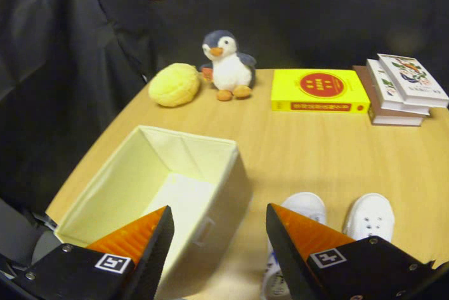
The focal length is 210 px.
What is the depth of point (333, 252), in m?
0.06
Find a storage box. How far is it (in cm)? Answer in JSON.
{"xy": [158, 185], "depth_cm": 39.1}
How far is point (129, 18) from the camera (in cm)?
87.0
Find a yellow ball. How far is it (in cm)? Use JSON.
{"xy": [174, 84], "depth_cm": 59.2}
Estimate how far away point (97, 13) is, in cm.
81.3
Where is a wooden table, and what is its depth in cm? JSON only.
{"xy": [323, 153], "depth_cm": 38.4}
